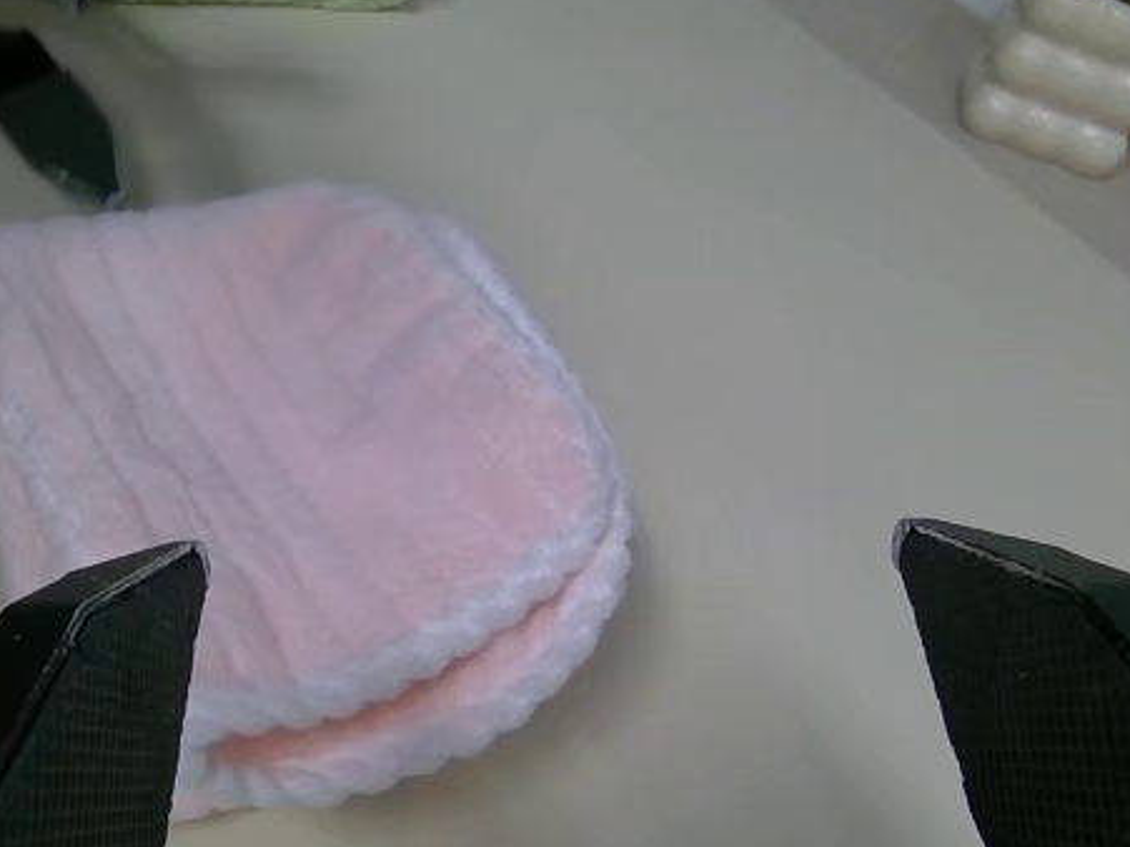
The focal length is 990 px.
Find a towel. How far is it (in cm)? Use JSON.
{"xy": [299, 377], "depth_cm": 24.1}
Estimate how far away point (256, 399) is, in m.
0.238
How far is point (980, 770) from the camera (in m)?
0.087
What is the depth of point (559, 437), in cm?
21.6
